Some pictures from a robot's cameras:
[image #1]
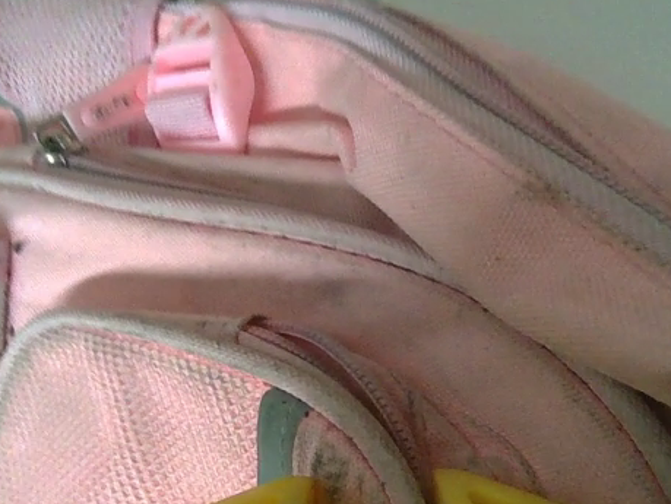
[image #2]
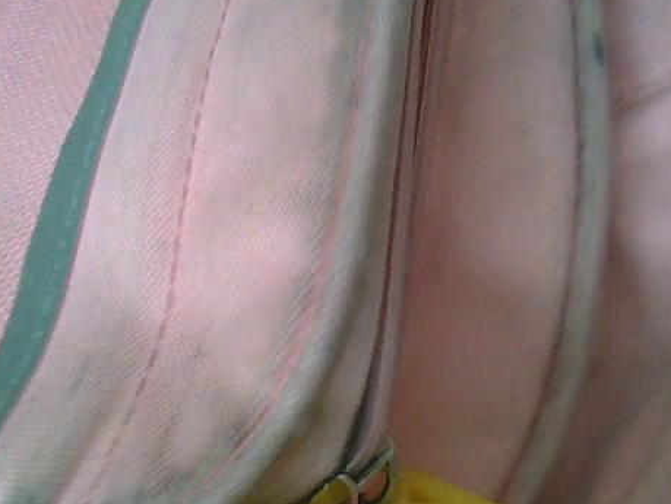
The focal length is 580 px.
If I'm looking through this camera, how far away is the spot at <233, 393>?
7.6 cm.

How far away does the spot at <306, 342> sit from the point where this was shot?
7.3 cm.

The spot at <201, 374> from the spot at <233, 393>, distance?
0.7 cm.

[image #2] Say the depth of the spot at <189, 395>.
7.9 cm.

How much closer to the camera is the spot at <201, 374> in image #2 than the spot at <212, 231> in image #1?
3.8 cm.

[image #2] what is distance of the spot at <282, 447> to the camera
7.0 cm.

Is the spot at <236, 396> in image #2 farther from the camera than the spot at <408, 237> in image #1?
Nope.

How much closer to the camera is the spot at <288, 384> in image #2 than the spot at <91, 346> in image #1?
4.4 cm.

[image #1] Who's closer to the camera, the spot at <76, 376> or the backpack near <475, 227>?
The backpack near <475, 227>.

